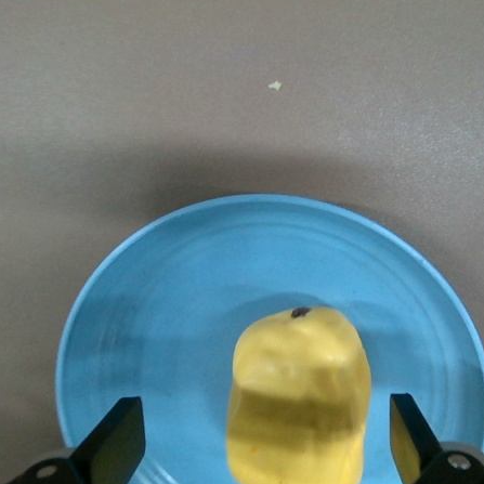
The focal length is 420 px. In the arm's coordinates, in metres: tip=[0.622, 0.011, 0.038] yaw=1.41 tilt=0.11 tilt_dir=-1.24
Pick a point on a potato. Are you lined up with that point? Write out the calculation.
Potato: pixel (298, 407)
Spot straight below the gripper: (267, 405)
Gap right in the image: about 0.013 m
Gap up in the image: about 0.004 m
Image right, in the arm's axes = (cos(yaw), sin(yaw)) = (cos(1.41), sin(1.41)) = (0.160, 0.987)
Image up, in the arm's axes = (-sin(yaw), cos(yaw)) = (-0.987, 0.160)
Move = gap right * image right + gap up * image up = 0.013 * (0.160, 0.987) + 0.004 * (-0.987, 0.160) = (-0.002, 0.013) m
Goal = tip + move = (0.622, 0.011) + (-0.002, 0.013) = (0.620, 0.024) m
Length of the move = sqrt((-0.002)^2 + 0.013^2) = 0.013 m
Lined up (within 0.02 m)? 0.013 < 0.02, so yes
